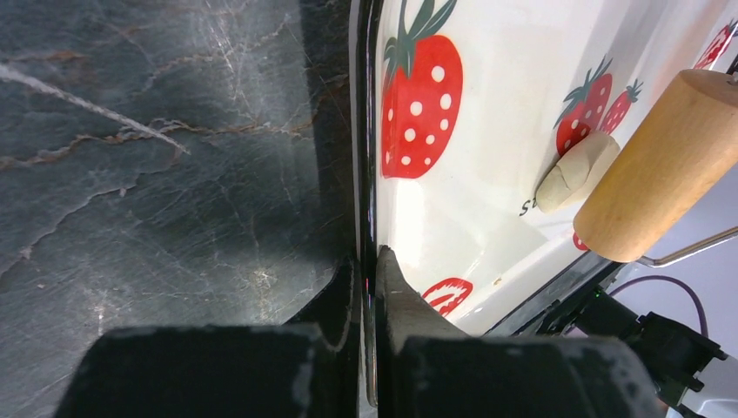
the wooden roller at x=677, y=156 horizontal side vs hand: right
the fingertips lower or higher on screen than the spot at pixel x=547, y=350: higher
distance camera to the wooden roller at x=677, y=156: 16.5cm
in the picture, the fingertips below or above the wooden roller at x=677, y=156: below
